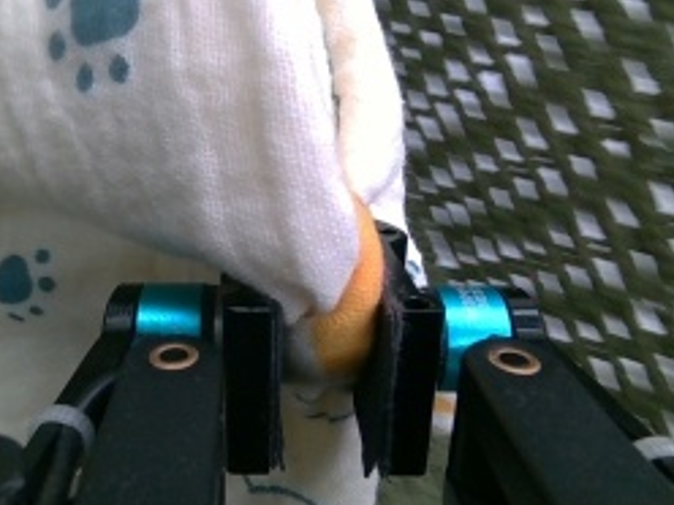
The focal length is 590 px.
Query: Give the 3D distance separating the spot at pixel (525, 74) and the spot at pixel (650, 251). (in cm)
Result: The Euclidean distance from the spot at pixel (525, 74) to the spot at pixel (650, 251) measures 5.2 cm.
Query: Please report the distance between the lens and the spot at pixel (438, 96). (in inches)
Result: The distance from the camera to the spot at pixel (438, 96) is 7.2 in.
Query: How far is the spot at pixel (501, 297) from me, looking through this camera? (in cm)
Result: The camera sees the spot at pixel (501, 297) at a depth of 8.8 cm.
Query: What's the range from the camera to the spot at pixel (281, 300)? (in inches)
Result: The spot at pixel (281, 300) appears at a camera distance of 3.3 in.
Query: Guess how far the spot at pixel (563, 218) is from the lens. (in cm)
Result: Looking through the camera, the spot at pixel (563, 218) is about 16.2 cm away.
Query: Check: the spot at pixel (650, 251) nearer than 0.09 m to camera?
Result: No
